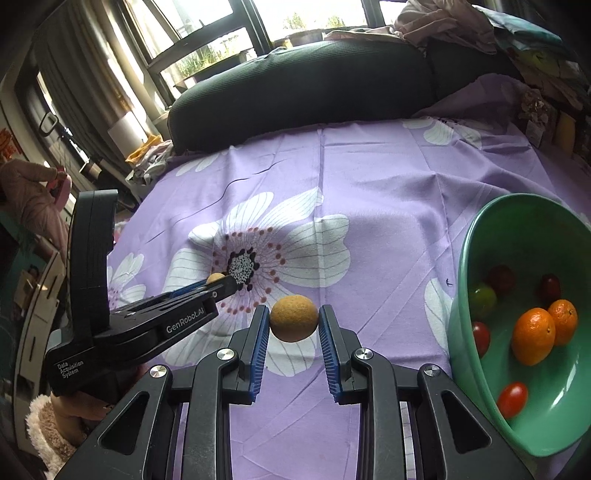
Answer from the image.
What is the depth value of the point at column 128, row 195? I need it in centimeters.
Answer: 113.3 centimeters.
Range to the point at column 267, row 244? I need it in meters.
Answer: About 0.246 meters from the camera.
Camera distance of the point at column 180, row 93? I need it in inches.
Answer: Close to 40.4 inches.
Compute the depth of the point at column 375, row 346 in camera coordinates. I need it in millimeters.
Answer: Around 151 millimeters.
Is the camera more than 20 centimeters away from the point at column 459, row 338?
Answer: nope
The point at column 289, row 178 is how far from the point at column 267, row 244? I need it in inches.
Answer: I'd say 5.4 inches.
